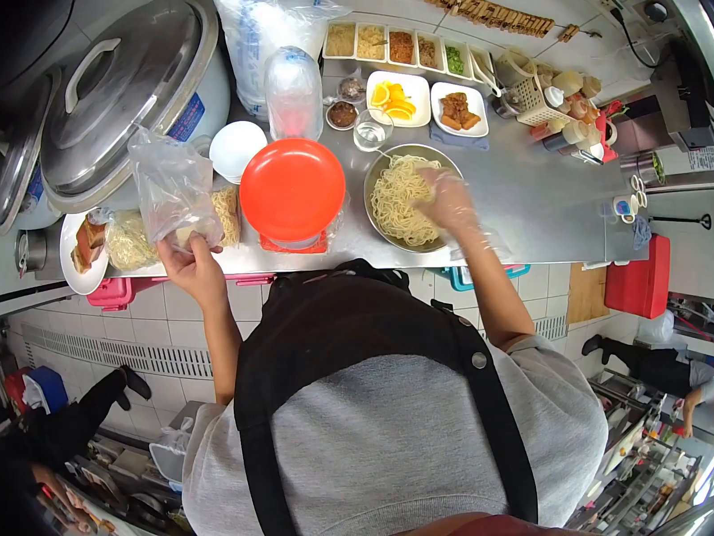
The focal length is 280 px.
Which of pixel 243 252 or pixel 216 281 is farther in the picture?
pixel 243 252

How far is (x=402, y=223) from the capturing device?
1.737 feet

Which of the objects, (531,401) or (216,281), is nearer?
(531,401)

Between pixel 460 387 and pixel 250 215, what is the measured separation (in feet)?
1.21

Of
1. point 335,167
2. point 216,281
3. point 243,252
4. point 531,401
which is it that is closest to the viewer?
point 531,401

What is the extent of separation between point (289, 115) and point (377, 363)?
13.05 inches

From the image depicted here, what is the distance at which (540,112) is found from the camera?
526 millimetres

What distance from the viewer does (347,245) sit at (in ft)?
1.92

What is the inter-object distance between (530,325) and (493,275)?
0.358 feet

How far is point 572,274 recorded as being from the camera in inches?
62.45

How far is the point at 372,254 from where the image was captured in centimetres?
60.3

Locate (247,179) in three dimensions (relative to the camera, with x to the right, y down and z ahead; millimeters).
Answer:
(-174, -137, 390)

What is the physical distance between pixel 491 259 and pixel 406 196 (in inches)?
8.53

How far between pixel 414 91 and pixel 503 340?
57.1 centimetres

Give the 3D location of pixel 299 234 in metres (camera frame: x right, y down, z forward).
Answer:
(-0.089, -0.051, 0.417)

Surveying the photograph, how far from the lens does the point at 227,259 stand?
0.56m

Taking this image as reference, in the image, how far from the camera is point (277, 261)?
0.58 m

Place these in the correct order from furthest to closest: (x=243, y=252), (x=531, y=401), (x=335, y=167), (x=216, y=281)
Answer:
(x=243, y=252) > (x=335, y=167) > (x=216, y=281) > (x=531, y=401)

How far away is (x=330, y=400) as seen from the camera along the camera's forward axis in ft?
0.63

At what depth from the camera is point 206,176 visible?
246 mm

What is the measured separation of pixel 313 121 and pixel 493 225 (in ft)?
1.67

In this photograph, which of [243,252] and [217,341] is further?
[243,252]

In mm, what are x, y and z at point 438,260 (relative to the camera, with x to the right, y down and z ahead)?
(215, -19, 706)
